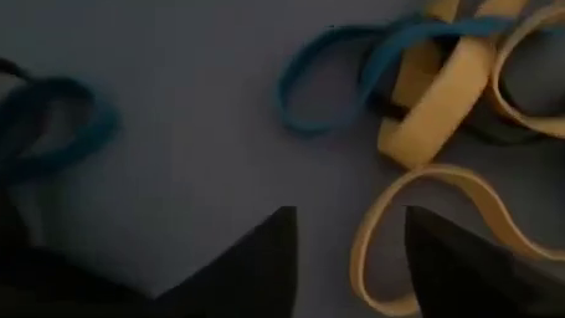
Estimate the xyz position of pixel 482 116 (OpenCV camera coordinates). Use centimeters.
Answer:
(8.3, -1.8, 16.1)

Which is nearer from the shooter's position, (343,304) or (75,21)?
(343,304)

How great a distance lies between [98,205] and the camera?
164mm

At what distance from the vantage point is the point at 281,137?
167 mm

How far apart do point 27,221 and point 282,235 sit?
0.409ft

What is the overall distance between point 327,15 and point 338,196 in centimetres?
8.2

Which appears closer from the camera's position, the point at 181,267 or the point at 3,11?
the point at 181,267

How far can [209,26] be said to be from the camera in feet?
0.595

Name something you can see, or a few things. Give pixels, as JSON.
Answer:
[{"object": "tan band", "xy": [476, 196]}]

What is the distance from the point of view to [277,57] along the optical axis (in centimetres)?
17.6

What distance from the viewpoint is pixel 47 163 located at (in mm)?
158

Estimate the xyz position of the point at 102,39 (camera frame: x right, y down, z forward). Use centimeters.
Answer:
(-7.8, -5.2, 18.2)

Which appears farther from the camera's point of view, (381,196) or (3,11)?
(3,11)

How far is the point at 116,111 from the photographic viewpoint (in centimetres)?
17.3

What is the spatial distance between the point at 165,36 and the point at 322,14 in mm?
70

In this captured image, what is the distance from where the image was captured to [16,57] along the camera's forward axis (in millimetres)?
181

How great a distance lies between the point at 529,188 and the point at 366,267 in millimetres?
75

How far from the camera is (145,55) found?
0.179m
